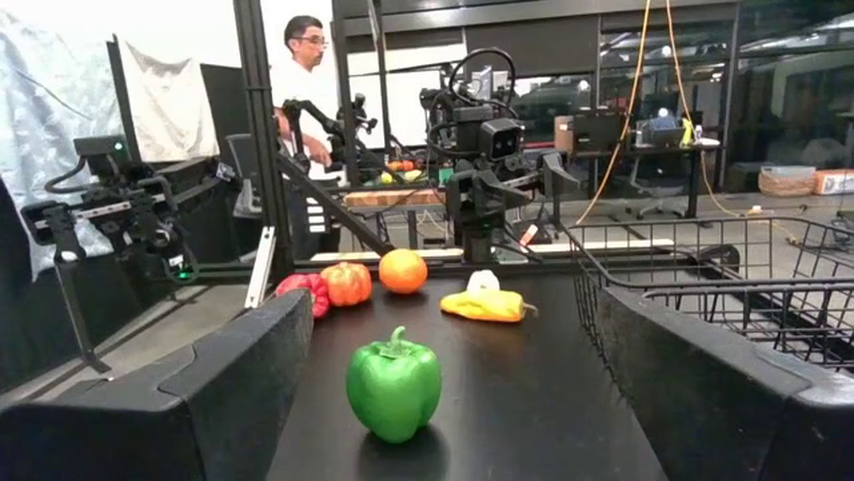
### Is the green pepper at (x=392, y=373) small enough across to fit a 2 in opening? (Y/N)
N

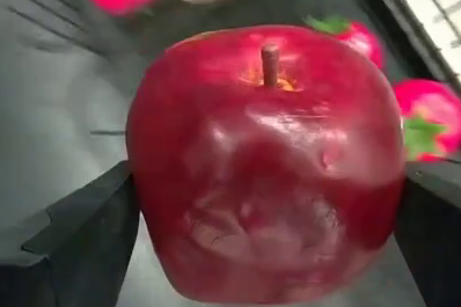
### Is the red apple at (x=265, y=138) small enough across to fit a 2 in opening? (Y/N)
N

